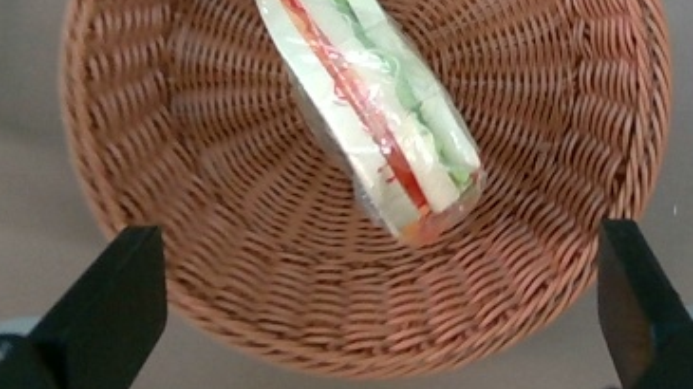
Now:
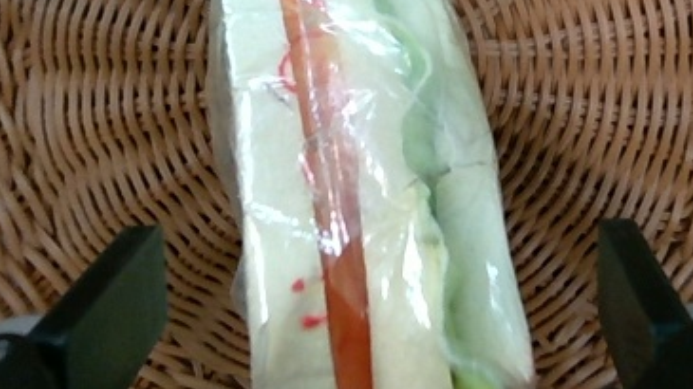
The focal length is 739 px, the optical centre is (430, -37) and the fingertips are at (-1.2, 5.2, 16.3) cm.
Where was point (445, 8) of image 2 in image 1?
[396, 33]
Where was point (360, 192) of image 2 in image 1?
[389, 126]
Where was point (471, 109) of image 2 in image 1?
[422, 73]
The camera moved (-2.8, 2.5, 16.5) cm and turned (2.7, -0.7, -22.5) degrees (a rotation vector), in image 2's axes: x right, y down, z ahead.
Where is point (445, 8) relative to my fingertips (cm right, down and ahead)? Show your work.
Match in image 1: (396, 33)
Lens distortion: small
Without the rotation = (396, 33) rotated by (-2.7, 0.7, 22.5) degrees = (374, 51)
Disparity in x = 374 - 445 = -71 px
Pixels from centre = 374 - 430 = -56 px
Depth = (focal length * move right - pixels from centre * move ahead) / disparity = (739 * (-2.8) - (-56) * 16.5) / (-71) = (-2069.2 - (-924)) / (-71) = -1145.2 / (-71) = 16.1 cm
Right of the camera = (x - centre x) * depth / focal length = (445 - 430) * 16.1 / 739 = 0.3 cm
Down from the camera = (y - centre y) * depth / focal length = (8 - (-37)) * 16.1 / 739 = 1.0 cm
Offset = (right, down, depth) - fingertips = (0.3, 1.0, 16.1) - (-1.2, 5.2, 16.3) = (1.5, -4.2, -0.2) cm
Between the fingers? no
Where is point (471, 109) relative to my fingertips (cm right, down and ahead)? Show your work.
Match in image 1: (422, 73)
Lens distortion: small
Without the rotation = (422, 73) rotated by (-2.7, 0.7, 22.5) degrees = (382, 98)
Disparity in x = 382 - 471 = -89 px
Pixels from centre = 382 - 430 = -48 px
Depth = (focal length * move right - pixels from centre * move ahead) / disparity = (739 * (-2.8) - (-48) * 16.5) / (-89) = (-2069.2 - (-792)) / (-89) = -1277.2 / (-89) = 14.4 cm
Right of the camera = (x - centre x) * depth / focal length = (471 - 430) * 14.4 / 739 = 0.8 cm
Down from the camera = (y - centre y) * depth / focal length = (109 - (-37)) * 14.4 / 739 = 2.8 cm
Offset = (right, down, depth) - fingertips = (0.8, 2.8, 14.4) - (-1.2, 5.2, 16.3) = (2.0, -2.4, -1.9) cm
Between the fingers? no
